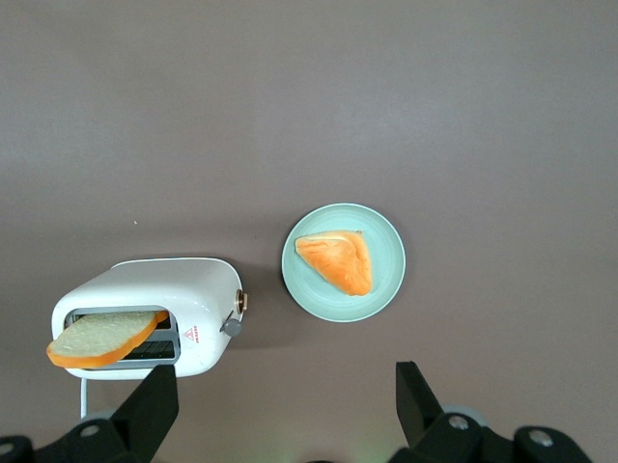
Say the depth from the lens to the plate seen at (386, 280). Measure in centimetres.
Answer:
62.0
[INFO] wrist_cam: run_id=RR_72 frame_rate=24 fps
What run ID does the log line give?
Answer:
RR_72
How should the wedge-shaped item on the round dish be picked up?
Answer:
Gently, without squeezing it hard.
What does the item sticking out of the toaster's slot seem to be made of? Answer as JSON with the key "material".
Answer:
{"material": "bread"}
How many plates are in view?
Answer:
There is one plate.
